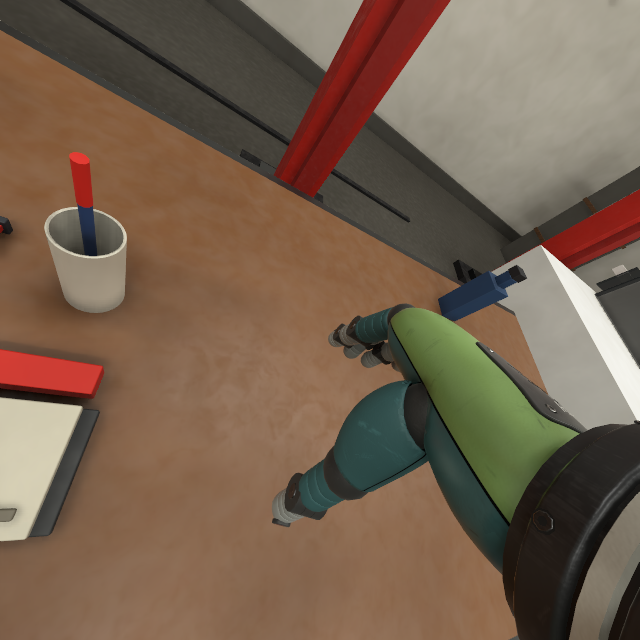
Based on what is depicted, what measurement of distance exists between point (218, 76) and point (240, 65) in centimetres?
47.3

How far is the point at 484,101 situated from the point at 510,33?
63.6 centimetres

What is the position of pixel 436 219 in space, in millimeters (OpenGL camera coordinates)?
(1613, 1391, -3779)

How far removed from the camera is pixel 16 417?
277 mm

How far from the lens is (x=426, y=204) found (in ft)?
12.52

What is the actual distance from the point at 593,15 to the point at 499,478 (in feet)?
17.18

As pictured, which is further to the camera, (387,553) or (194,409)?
(387,553)

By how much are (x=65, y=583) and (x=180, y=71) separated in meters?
2.88

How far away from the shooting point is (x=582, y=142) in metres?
4.02

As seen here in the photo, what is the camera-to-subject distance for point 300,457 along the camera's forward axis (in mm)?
451

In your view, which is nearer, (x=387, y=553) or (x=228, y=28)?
(x=387, y=553)

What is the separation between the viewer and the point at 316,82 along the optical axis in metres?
3.39

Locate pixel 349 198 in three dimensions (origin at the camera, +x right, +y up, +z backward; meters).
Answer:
(0.291, 1.197, -2.689)

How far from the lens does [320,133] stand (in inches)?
56.97

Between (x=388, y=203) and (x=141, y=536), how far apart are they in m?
3.39

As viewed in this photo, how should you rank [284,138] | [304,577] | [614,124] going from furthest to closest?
[614,124], [284,138], [304,577]

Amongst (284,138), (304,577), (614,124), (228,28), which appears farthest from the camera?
(614,124)

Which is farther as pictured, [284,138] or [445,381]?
[284,138]

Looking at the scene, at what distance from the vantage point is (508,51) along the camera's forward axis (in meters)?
3.17

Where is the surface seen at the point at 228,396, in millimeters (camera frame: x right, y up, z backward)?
(-144, -120, -430)

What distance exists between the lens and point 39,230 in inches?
15.17

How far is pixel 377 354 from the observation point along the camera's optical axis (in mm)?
213

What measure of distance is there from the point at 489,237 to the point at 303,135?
15.215ft
